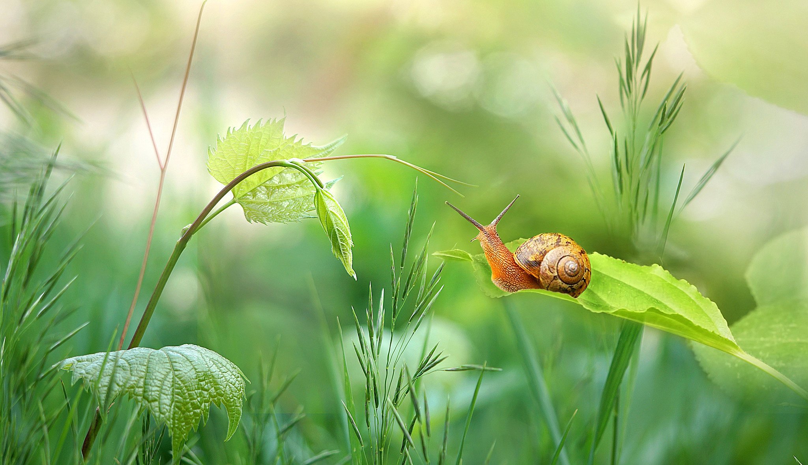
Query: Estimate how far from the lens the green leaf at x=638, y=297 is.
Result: about 147 mm
